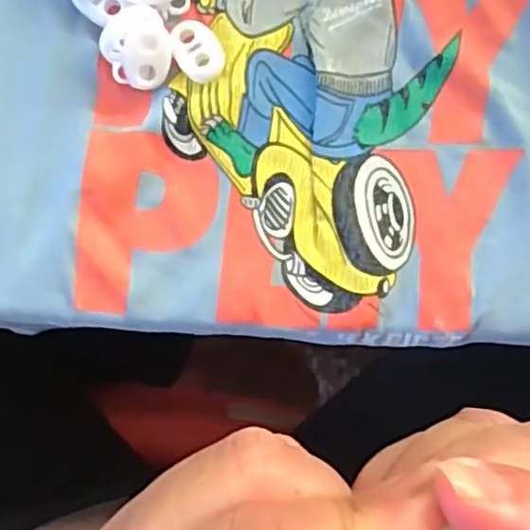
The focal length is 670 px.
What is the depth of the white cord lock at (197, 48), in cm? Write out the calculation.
Endpoints: (197, 21), (197, 83)
Real size ≈ 2.0 cm
Apparent size = 83 − 21 = 62 px
Depth = focal length × real size ÷ apparent size = 670 × 2.0 ÷ 62 = 21.6 cm
